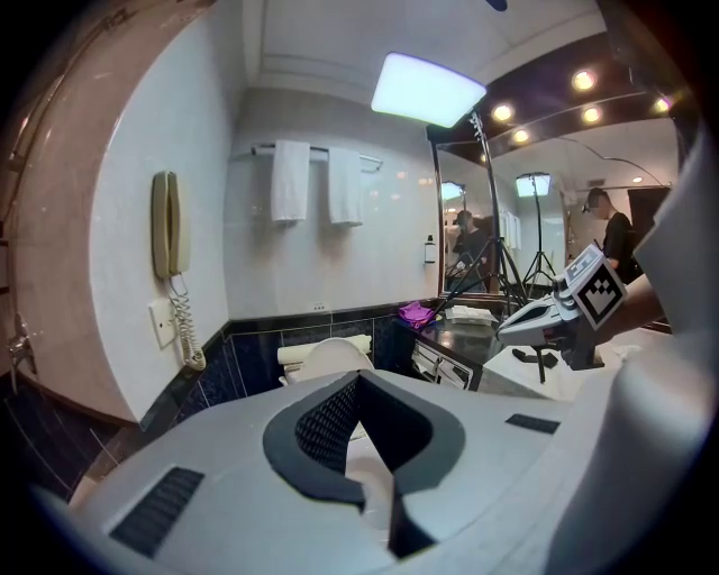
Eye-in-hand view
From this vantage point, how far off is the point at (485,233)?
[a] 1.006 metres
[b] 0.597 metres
a
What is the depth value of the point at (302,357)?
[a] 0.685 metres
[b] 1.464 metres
a
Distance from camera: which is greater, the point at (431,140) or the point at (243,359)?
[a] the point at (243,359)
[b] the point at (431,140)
b
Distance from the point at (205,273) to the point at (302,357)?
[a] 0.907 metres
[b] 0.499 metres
b
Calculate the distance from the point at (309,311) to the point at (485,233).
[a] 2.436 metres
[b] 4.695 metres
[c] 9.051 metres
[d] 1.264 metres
d
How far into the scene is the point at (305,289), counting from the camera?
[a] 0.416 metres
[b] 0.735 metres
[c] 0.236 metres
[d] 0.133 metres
b
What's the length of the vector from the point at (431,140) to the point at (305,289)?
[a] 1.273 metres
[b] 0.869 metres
a
